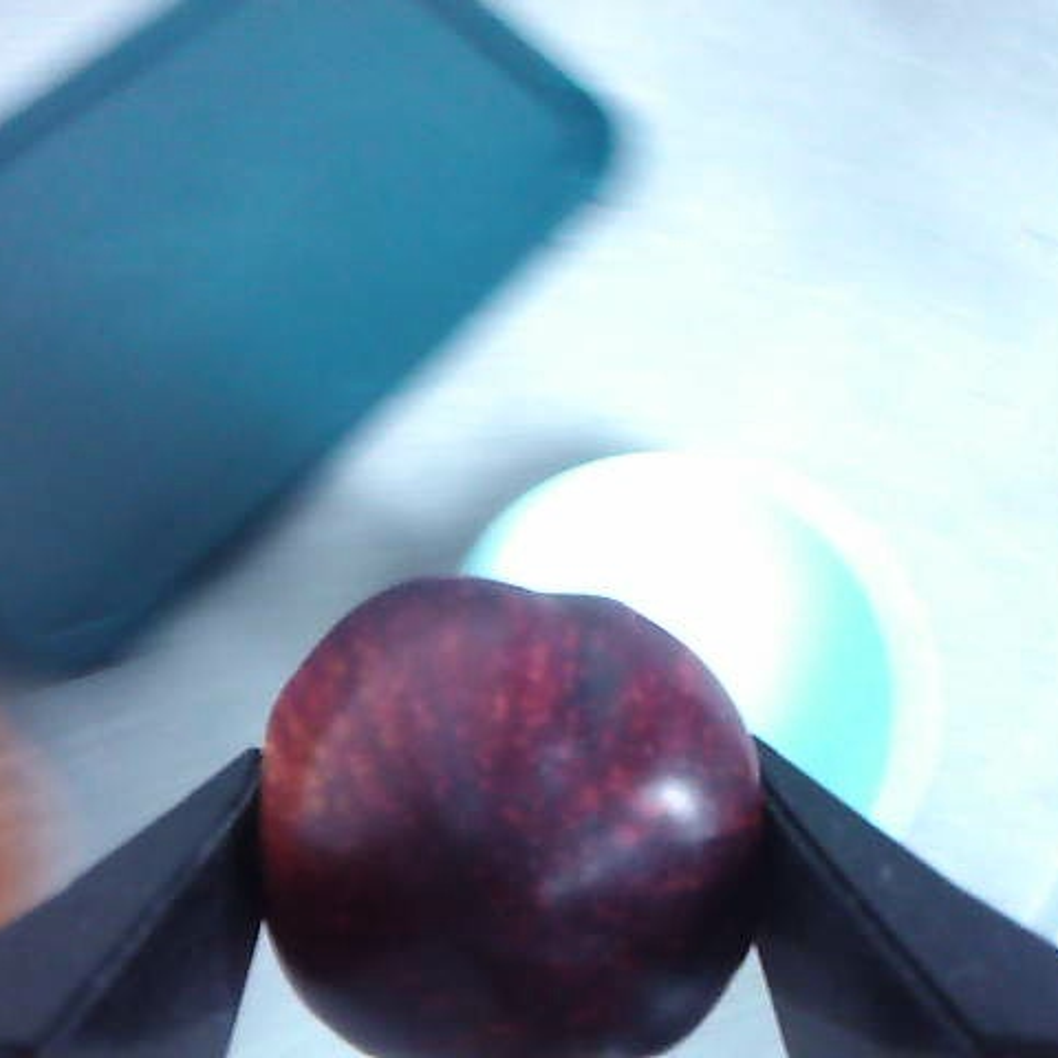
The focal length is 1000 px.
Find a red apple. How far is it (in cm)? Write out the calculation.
Position in the image: (514, 781)
Edges: (261, 818), (761, 818)
Span in pixels = 761 - 261 = 500 px
True span ≈ 5.0 cm
Depth = focal length × true span / span in pixels = 1000 × 5.0 / 500 = 10.0 cm
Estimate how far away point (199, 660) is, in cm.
29.1
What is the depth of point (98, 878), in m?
0.090
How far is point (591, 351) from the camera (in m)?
0.339
